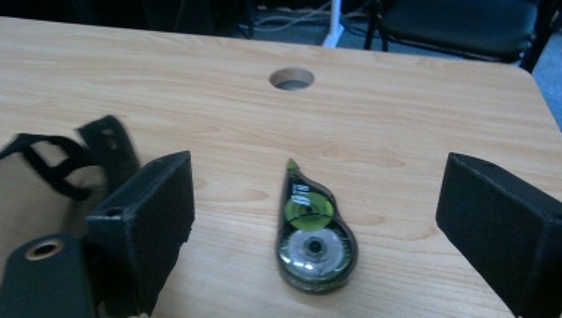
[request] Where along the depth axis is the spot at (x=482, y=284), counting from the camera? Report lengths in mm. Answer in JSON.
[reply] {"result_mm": 183}
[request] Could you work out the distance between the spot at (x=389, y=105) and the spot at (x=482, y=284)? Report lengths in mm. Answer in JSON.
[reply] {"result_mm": 180}
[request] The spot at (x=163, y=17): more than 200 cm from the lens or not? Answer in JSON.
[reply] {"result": false}
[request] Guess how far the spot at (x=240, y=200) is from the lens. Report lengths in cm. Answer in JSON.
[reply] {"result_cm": 23.6}
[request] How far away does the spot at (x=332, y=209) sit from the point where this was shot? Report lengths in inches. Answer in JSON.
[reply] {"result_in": 8.3}
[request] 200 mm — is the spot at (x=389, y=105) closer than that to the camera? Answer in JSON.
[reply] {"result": false}
